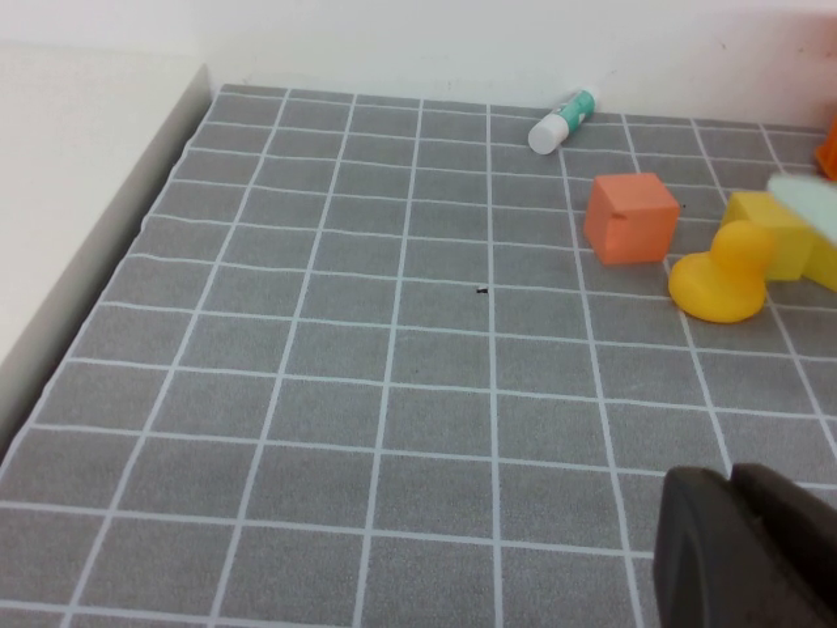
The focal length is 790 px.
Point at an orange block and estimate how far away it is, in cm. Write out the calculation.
Pixel: (631, 216)
Edge pixels: (585, 219), (676, 219)
Span in pixels = 676 - 585 = 91 px
Physical span ≈ 5.1 cm
Depth = focal length × physical span / span in pixels = 790 × 5.1 / 91 = 44.3 cm
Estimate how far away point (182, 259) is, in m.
0.44
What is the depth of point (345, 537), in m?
0.30
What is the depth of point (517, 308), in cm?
41.5
